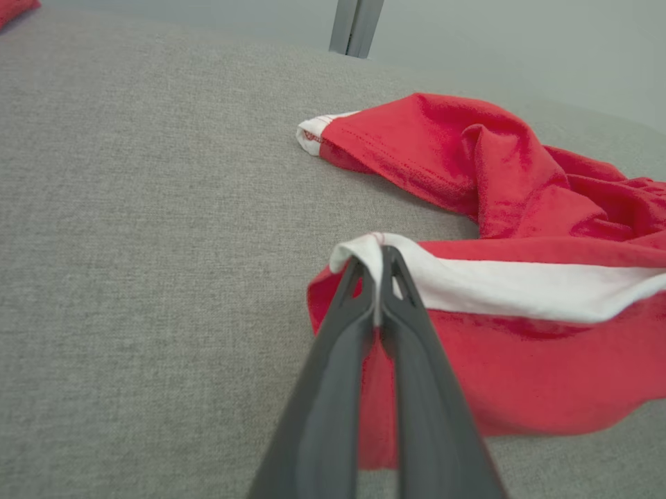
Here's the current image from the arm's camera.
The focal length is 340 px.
Calculate the distance from the spot at pixel (x=458, y=114) to the spot at pixel (x=225, y=394).
A: 0.104 m
B: 0.054 m
C: 0.202 m
-> C
Calculate the distance from the spot at pixel (x=168, y=219) to the spot at pixel (x=665, y=86).
A: 0.583 m
B: 1.134 m
-> B
Calculate the distance from the spot at pixel (x=54, y=68) to the spot at pixel (x=505, y=18).
A: 0.698 m
B: 1.138 m
-> A
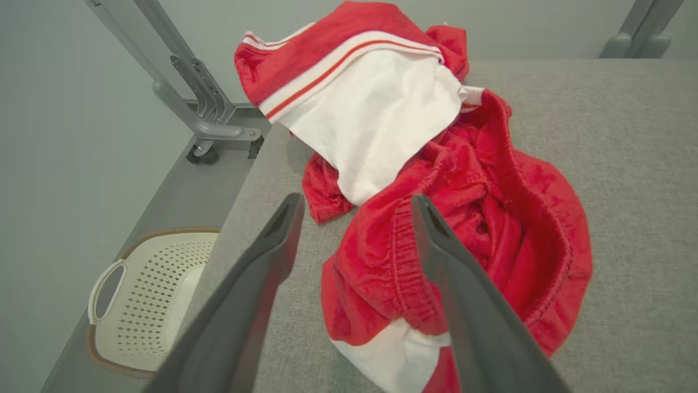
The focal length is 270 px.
Calculate the distance from the spot at pixel (x=362, y=335) to the spot at pixel (x=212, y=203).
A: 0.670 m
B: 0.409 m
-> A
Calculate the distance from the spot at pixel (x=456, y=191) to the spot at pixel (x=179, y=49).
A: 0.819 m
B: 0.432 m
-> A
Calculate the distance from the spot at pixel (x=608, y=313) to the spot at pixel (x=97, y=209).
A: 0.778 m
B: 0.371 m
C: 1.629 m
-> A
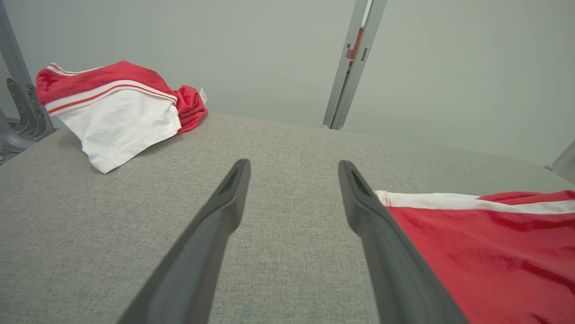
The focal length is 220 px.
Calculate the distance from the spot at pixel (x=108, y=60) to the spot at pixel (x=351, y=255).
A: 0.834 m
B: 1.283 m
-> A
Calculate the distance from the spot at pixel (x=472, y=208) to the spot at pixel (x=319, y=181).
A: 0.188 m
B: 0.579 m
C: 0.330 m
-> A
Calculate the distance from the spot at pixel (x=66, y=182) to the spot at pixel (x=356, y=263).
A: 0.558 m
B: 0.101 m
C: 0.316 m
D: 0.179 m
-> C
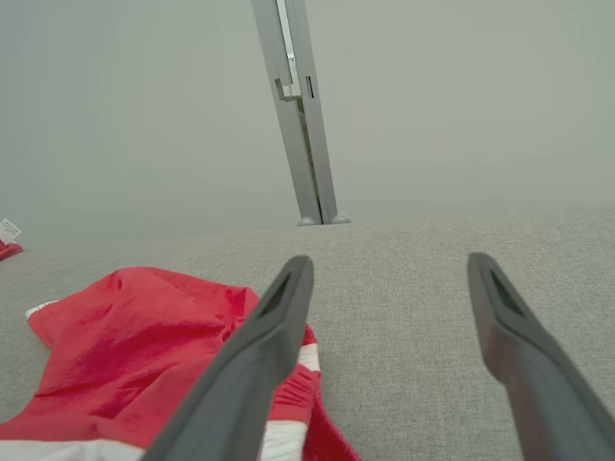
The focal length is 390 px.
Calculate the distance from the spot at pixel (x=29, y=176) to the spot at pixel (x=535, y=178).
A: 1.706 m
B: 0.593 m
C: 1.006 m
-> C
Calculate the distance from the spot at pixel (x=584, y=226) to the spot at pixel (x=435, y=301).
A: 0.205 m
B: 0.117 m
C: 0.358 m
D: 0.627 m
-> A
Calculate the distance from the spot at pixel (x=287, y=205) to the spot at pixel (x=296, y=139).
A: 0.253 m
B: 0.134 m
-> B
